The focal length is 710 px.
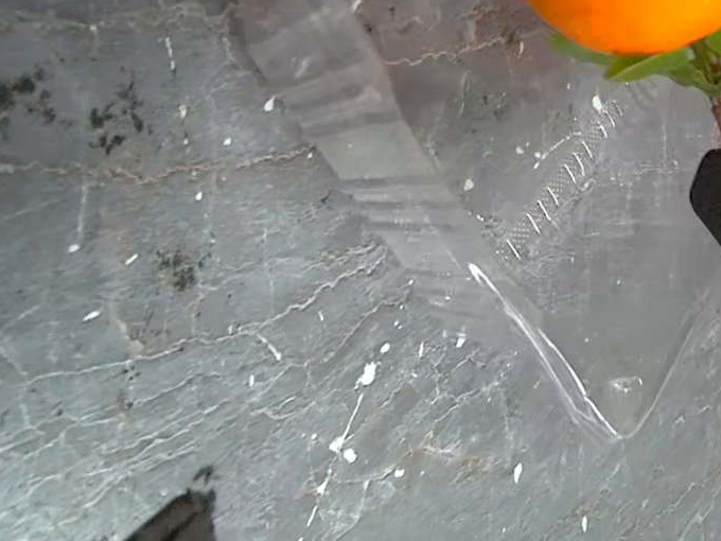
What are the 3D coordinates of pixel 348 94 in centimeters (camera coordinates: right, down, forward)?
(-0.2, -4.3, 19.0)

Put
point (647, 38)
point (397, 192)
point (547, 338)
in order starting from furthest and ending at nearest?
point (547, 338) → point (397, 192) → point (647, 38)

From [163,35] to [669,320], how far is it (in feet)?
0.853

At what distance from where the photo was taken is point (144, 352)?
0.172 meters

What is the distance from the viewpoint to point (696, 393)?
359 millimetres

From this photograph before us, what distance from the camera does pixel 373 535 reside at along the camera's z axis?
0.223 metres

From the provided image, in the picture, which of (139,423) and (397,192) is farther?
(397,192)

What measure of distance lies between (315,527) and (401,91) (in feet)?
0.360

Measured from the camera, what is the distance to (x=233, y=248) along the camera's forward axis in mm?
179

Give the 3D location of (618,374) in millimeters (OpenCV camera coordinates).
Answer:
(111, 43, 301)

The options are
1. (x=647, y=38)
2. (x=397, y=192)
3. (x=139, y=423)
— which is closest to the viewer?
(x=647, y=38)

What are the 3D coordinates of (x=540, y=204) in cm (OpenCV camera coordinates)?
(6.4, -2.2, 24.8)

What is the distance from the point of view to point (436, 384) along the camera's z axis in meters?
0.229

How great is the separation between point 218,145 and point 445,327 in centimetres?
9.0

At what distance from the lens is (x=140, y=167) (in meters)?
0.163

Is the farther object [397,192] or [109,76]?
[397,192]

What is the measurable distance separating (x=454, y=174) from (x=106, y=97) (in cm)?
9.9

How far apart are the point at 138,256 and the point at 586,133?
16.5cm

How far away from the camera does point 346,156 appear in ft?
0.632

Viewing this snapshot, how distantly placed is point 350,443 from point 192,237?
0.072 meters

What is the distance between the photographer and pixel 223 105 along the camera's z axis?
0.559ft

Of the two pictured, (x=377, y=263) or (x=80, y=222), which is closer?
(x=80, y=222)

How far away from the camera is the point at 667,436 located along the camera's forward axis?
0.341m
